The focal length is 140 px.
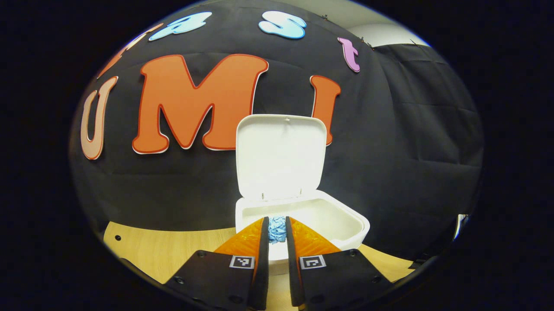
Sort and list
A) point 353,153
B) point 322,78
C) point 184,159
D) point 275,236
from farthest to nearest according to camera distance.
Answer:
1. point 353,153
2. point 322,78
3. point 184,159
4. point 275,236

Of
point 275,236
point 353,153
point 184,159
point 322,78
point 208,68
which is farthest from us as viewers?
point 353,153

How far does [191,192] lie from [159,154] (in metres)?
0.088

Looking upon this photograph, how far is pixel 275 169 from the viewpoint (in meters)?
0.159

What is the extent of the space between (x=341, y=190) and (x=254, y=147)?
1.171 feet

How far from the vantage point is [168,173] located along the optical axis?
16.5 cm

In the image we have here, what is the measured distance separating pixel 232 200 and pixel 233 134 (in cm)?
13.5

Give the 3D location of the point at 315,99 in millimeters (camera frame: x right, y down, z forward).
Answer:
(74, -128, 235)

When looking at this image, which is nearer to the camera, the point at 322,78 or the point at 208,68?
the point at 208,68

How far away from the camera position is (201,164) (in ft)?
0.615

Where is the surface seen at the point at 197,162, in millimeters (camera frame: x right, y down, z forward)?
(-118, 7, 184)

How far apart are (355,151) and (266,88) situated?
0.307m

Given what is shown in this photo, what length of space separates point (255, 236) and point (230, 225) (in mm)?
206

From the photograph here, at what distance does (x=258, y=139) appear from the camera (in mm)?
144

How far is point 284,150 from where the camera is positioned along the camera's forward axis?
6.14 inches

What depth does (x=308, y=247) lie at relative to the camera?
3.01 inches

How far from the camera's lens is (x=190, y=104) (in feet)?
0.480

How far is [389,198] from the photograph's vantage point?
0.414 meters

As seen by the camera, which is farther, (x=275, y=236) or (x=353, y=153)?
(x=353, y=153)

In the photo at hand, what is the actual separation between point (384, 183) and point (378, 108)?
0.310m

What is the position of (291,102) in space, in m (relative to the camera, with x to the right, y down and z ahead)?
(0.025, -0.108, 0.216)

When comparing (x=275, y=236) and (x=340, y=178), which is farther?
(x=340, y=178)

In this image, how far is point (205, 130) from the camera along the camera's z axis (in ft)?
0.565
